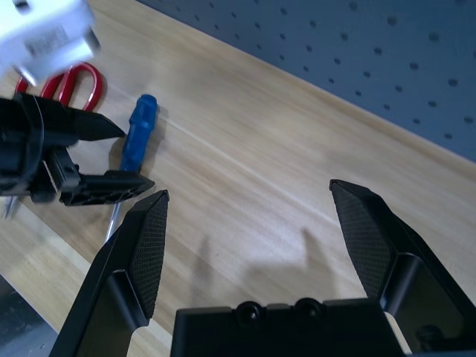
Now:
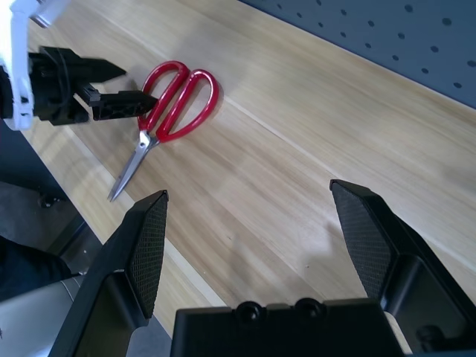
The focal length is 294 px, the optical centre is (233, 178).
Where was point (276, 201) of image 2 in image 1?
[183, 193]
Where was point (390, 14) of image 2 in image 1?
[270, 16]
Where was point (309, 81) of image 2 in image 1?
[210, 78]
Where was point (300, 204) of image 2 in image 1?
[206, 194]
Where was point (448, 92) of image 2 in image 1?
[325, 86]
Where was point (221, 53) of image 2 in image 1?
[122, 52]
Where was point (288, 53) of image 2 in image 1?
[189, 53]
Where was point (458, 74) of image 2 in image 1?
[328, 69]
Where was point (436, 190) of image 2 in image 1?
[322, 169]
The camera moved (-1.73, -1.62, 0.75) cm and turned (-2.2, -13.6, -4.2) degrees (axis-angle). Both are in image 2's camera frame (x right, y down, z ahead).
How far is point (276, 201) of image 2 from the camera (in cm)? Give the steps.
In image 1: (183, 193)
Lens distortion: small
Without the rotation = (183, 193) rotated by (2.2, 13.6, 4.2) degrees = (253, 180)
Disparity in x = 253 - 276 = -23 px
Pixels from centre = 253 - 233 = 20 px
Depth = (focal length * move right - pixels from centre * move ahead) / disparity = (294 * (-1.73) - 20 * 0.75) / (-23) = (-508.62 - 15) / (-23) = -523.62 / (-23) = 22.8 cm
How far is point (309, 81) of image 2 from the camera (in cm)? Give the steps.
In image 1: (210, 78)
Lens distortion: small
Without the rotation = (210, 78) rotated by (2.2, 13.6, 4.2) degrees = (288, 65)
Disparity in x = 288 - 309 = -21 px
Pixels from centre = 288 - 233 = 55 px
Depth = (focal length * move right - pixels from centre * move ahead) / disparity = (294 * (-1.73) - 55 * 0.75) / (-21) = (-508.62 - 41.25) / (-21) = -549.87 / (-21) = 26.2 cm
